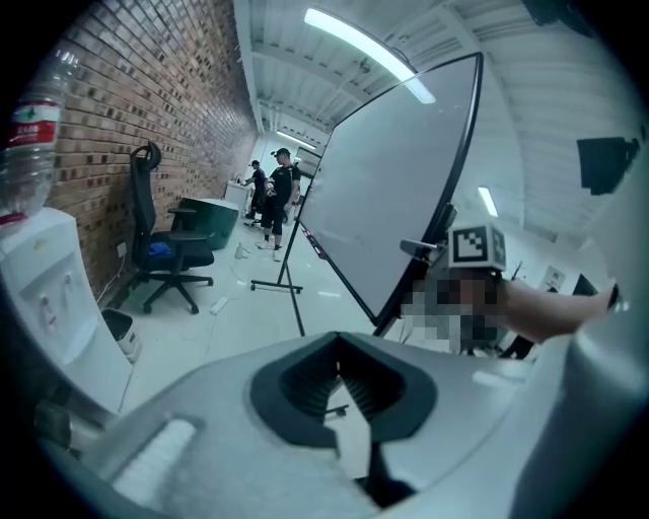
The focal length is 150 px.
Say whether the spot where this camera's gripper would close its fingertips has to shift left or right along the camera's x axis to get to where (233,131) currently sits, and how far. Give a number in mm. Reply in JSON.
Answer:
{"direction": "left", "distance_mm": 1465}

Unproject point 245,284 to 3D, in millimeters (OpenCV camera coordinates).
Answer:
(-789, 259, 1370)

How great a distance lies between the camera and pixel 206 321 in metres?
0.834

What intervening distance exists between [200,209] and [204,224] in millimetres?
184

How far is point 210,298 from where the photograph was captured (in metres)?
1.023

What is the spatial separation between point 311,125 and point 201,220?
2908 millimetres

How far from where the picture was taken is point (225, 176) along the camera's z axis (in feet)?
7.444

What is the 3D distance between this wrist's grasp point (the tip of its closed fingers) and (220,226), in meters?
1.870

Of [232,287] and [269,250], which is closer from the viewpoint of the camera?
[232,287]

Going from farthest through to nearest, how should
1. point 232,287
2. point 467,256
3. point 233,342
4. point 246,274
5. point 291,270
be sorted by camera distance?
point 291,270 > point 246,274 > point 232,287 > point 233,342 > point 467,256

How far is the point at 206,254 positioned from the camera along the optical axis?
33.12 inches

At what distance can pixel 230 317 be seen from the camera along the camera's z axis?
3.179 ft

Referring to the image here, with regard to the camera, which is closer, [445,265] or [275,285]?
[445,265]

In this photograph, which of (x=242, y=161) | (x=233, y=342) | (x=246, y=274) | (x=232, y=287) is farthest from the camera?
(x=242, y=161)

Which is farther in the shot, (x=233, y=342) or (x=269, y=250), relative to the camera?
(x=269, y=250)

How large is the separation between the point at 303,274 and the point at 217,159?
208.5cm

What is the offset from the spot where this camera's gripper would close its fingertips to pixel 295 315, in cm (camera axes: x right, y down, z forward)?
(-28.7, 46.0, 117.5)

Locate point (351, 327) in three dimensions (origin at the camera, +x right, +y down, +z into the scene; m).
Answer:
(0.236, 0.690, 1.411)

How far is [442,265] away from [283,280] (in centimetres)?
165.6

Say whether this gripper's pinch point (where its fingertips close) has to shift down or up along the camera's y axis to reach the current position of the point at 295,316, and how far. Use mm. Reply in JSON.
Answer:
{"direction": "down", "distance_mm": 465}

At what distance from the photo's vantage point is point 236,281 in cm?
134.7

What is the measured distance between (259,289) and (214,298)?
1.392 feet

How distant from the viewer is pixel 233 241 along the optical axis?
2058 mm

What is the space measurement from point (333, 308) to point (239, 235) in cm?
190.7

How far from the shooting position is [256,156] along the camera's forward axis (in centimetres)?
336.2

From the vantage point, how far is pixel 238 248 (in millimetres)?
1669

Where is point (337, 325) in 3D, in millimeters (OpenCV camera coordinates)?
(92, 642, 1362)
